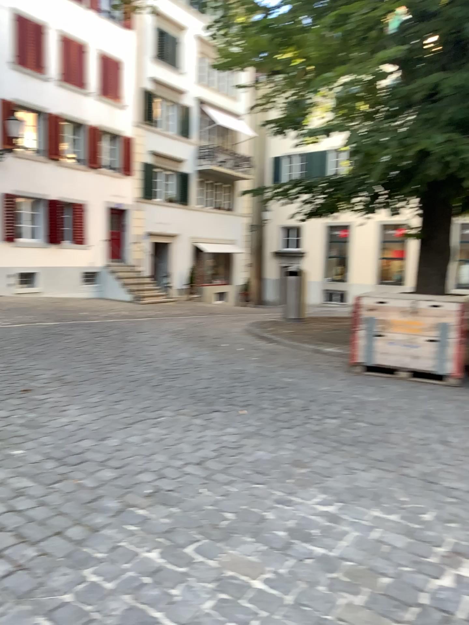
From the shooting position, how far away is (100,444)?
341 centimetres

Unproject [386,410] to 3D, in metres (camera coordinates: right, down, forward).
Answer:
(1.35, 0.93, 4.60)

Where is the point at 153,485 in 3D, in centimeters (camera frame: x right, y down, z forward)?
(-43, 98, 283)

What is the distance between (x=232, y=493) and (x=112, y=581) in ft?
3.04

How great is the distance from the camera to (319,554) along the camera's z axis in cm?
225

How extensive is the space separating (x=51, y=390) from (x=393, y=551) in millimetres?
3295

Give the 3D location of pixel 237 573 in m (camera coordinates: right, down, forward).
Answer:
(0.01, 1.08, 2.09)

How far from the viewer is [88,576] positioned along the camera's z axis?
2.01 m

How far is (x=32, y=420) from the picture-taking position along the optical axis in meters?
3.84

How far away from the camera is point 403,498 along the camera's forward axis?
9.41ft

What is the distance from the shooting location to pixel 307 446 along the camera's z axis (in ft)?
11.7

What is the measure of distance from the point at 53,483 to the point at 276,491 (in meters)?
1.21

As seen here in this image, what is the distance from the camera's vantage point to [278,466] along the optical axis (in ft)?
10.5

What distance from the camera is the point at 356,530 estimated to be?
2.48 m

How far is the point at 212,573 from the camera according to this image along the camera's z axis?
207 centimetres
